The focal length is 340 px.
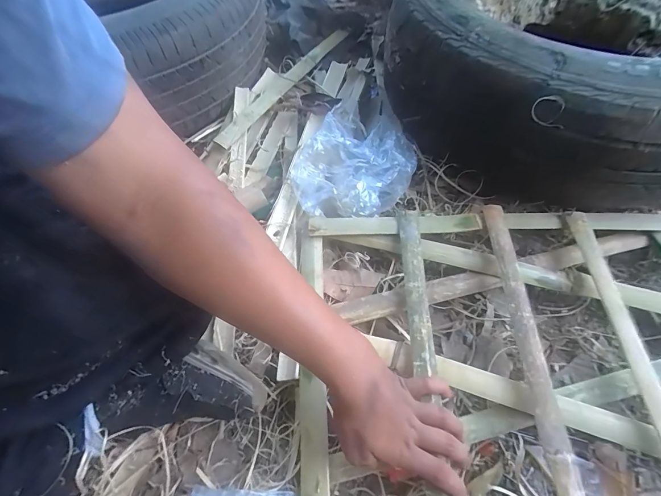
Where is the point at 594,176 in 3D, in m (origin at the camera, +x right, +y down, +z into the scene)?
(0.337, -0.091, 0.435)

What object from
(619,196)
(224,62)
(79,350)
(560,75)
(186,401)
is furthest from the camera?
(224,62)

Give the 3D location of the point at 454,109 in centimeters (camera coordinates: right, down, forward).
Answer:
(17.3, -19.4, 47.7)

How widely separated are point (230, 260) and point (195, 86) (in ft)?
1.400

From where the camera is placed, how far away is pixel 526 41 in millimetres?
403

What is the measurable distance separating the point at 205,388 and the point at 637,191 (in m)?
0.567

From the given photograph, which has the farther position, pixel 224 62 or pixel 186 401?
pixel 224 62

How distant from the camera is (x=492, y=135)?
46.0 centimetres

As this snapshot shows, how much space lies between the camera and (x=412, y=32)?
1.604 feet

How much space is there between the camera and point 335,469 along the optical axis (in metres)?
0.344

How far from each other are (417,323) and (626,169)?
1.047 ft

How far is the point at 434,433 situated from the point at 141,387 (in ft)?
0.930

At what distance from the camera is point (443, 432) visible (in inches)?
12.70

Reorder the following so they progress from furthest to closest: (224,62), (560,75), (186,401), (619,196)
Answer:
(224,62) → (619,196) → (560,75) → (186,401)

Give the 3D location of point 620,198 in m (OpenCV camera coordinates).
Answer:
(0.390, -0.066, 0.457)

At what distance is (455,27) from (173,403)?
21.38 inches

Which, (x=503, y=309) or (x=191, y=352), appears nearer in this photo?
(x=191, y=352)

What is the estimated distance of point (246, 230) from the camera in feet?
0.812

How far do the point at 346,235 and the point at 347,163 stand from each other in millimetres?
118

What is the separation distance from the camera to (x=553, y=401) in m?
0.331

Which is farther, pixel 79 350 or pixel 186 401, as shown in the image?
pixel 186 401

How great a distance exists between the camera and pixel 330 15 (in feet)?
2.666

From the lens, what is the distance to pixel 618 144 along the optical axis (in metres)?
0.394
